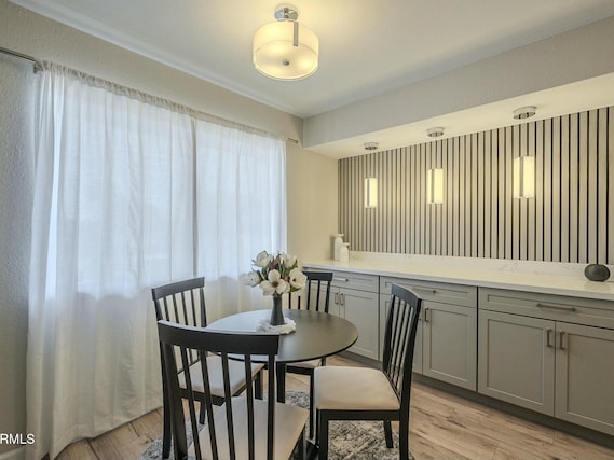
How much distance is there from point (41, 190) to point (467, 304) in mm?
2914

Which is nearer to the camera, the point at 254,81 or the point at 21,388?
the point at 21,388

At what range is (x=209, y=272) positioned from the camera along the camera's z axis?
2.59m

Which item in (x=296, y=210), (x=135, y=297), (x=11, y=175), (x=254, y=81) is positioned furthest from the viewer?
(x=296, y=210)

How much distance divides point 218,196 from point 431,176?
6.44ft

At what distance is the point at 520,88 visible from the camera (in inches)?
85.0

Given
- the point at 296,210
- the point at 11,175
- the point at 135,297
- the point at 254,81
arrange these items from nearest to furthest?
the point at 11,175
the point at 135,297
the point at 254,81
the point at 296,210

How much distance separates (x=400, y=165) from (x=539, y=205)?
134 cm

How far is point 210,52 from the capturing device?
2.26 meters

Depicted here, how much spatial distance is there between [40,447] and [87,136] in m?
1.81

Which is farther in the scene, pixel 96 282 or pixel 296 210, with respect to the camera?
pixel 296 210

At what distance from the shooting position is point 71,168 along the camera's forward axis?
72.9 inches

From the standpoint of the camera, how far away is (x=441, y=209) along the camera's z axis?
10.6ft

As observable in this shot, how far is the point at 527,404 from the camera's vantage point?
219 cm

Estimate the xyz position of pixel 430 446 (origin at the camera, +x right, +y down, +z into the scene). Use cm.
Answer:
(75, 132, 194)

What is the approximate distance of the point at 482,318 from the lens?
2367mm

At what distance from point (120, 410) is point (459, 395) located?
2.50 metres

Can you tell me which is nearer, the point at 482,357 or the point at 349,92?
the point at 482,357

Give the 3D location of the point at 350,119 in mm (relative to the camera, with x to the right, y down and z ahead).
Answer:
(424, -1099, 3122)

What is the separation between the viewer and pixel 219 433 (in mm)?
1276

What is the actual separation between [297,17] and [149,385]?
2.60 m

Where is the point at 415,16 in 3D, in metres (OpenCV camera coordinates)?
(0.64, -1.27, 1.88)

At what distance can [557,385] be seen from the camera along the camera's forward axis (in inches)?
82.0
